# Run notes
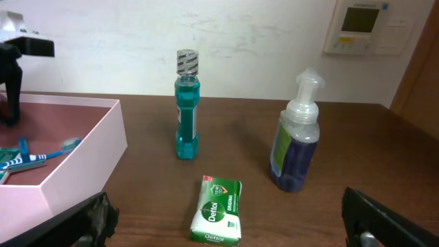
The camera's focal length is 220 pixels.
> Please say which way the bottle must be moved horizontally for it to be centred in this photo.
left
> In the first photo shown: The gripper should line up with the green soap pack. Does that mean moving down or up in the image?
down
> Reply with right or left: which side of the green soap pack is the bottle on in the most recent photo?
right
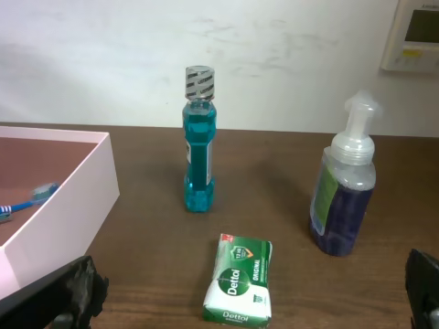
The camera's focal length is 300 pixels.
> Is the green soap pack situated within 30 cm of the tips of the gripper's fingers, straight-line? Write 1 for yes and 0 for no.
1
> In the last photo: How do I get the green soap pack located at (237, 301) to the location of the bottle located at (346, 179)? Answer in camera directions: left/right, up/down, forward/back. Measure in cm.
right: 10.9 cm / up: 9.8 cm / forward: 5.2 cm
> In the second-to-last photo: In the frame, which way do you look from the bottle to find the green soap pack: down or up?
down
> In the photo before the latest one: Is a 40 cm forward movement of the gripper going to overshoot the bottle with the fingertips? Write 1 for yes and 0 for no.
1
